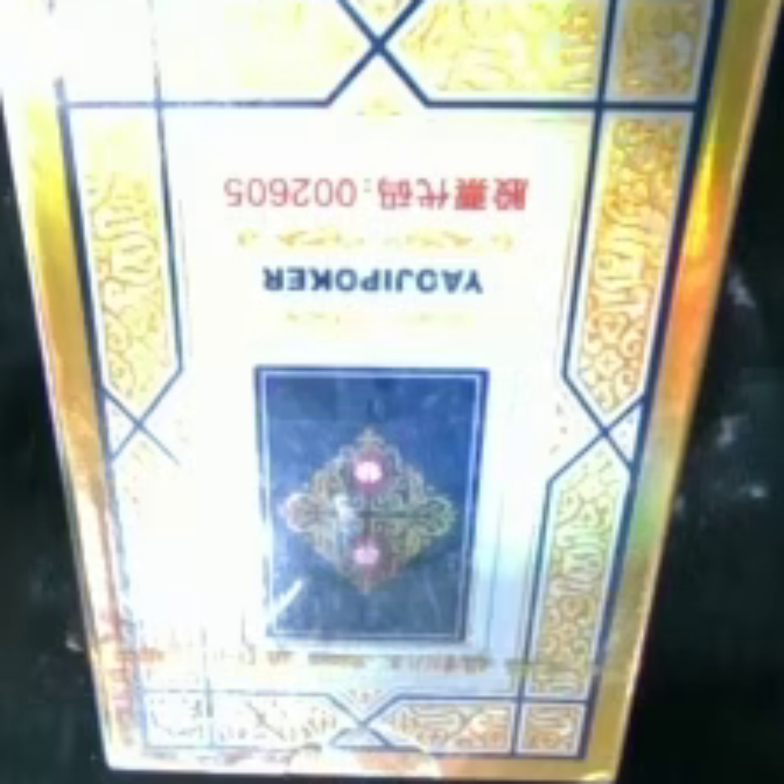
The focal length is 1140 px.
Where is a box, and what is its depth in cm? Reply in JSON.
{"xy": [383, 99], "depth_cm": 8.8}
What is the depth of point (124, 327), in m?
0.102
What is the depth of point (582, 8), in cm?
8.3
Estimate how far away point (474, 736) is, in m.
0.128
